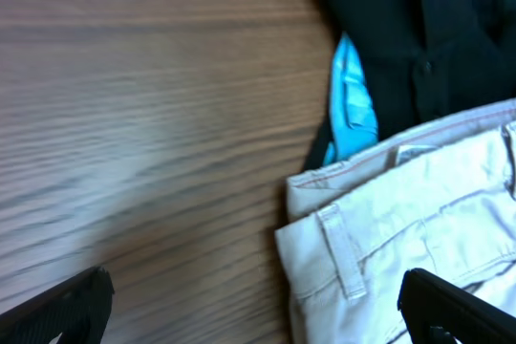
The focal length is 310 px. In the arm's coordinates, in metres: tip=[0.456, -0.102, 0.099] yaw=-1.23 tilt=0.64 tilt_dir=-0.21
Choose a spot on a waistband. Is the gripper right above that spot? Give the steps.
Waistband: at (497, 159)
Where the gripper would land: (195, 244)
Offset right in the image ~ 0.183 m
Offset up in the image ~ 0.054 m
Image right, in the arm's axes = (cos(yaw), sin(yaw)) = (cos(-1.23), sin(-1.23)) = (0.334, -0.942)
Image up, in the arm's axes = (-sin(yaw), cos(yaw)) = (0.942, 0.334)
Move = offset right * image right + offset up * image up = 0.183 * (0.334, -0.942) + 0.054 * (0.942, 0.334) = (0.112, -0.154) m
Goal = tip + move = (0.456, -0.102) + (0.112, -0.154) = (0.568, -0.256) m
Length of the move = sqrt(0.112**2 + (-0.154)**2) = 0.190 m
Lined up (within 0.02 m)? 0.190 >= 0.02, so no
